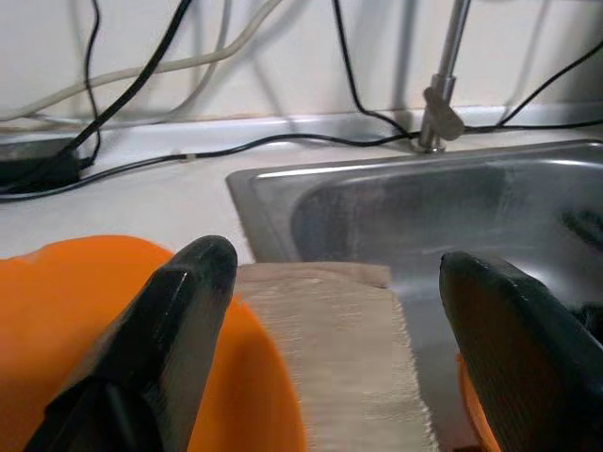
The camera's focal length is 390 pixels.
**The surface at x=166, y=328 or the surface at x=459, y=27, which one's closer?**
surface at x=166, y=328

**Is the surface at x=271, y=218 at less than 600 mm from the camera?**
Yep

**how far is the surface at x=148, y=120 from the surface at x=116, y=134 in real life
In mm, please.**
38

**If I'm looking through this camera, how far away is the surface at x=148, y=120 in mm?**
429

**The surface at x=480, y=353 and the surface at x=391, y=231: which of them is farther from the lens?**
surface at x=391, y=231

